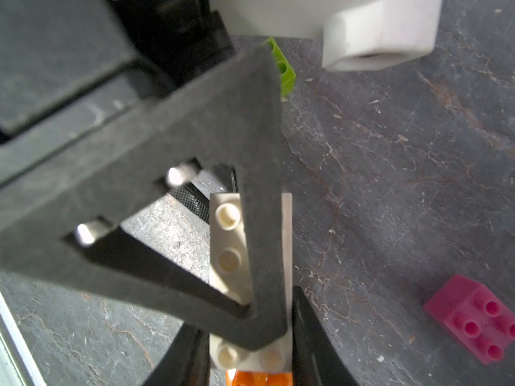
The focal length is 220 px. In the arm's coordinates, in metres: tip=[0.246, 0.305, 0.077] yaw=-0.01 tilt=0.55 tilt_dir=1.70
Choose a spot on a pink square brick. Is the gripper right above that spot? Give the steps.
Pink square brick: pixel (464, 306)
Where the gripper would land: (247, 310)
Gap right in the picture ≈ 0.126 m
Gap up in the picture ≈ -0.014 m
Picture right, in the arm's axes = (cos(yaw), sin(yaw)) = (cos(-0.01), sin(-0.01)) = (1.000, -0.010)
Picture up, in the arm's axes = (-sin(yaw), cos(yaw)) = (0.010, 1.000)
Move = gap right · picture right + gap up · picture up = 0.126 · (1.000, -0.010) + (-0.014) · (0.010, 1.000) = (0.126, -0.015) m
Target = tip + move = (0.246, 0.305) + (0.126, -0.015) = (0.372, 0.290) m
Length of the move = √(0.126² + (-0.015)²) = 0.127 m
Lined up (within 0.02 m)? 0.127 ≥ 0.02, so no
